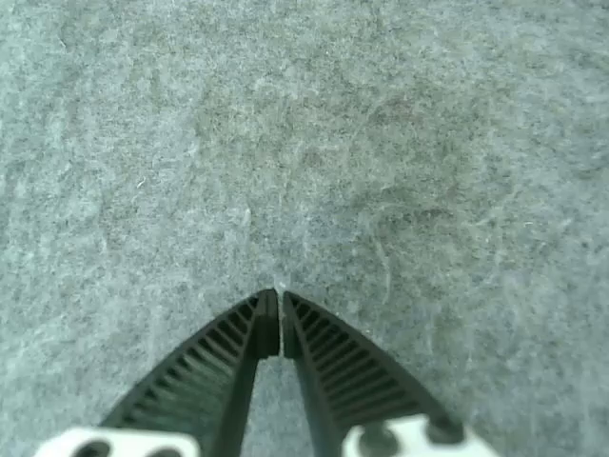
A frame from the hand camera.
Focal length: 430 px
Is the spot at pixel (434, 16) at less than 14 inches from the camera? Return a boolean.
true

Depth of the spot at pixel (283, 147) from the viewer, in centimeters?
17.3

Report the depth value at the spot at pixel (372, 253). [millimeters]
163

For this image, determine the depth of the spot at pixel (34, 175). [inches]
6.5

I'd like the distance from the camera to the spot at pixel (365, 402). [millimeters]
83

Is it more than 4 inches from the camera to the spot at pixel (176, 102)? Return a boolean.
true

